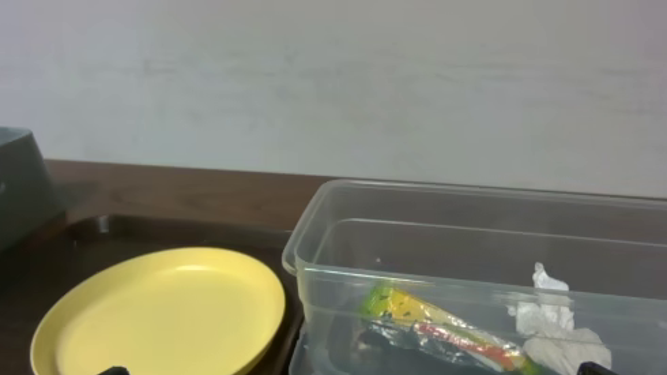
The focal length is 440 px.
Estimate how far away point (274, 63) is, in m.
0.564
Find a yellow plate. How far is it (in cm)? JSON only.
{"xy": [174, 315], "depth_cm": 36.5}
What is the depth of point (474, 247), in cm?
35.8
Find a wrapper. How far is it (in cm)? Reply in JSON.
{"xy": [407, 319], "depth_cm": 27.8}
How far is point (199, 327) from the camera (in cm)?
35.1
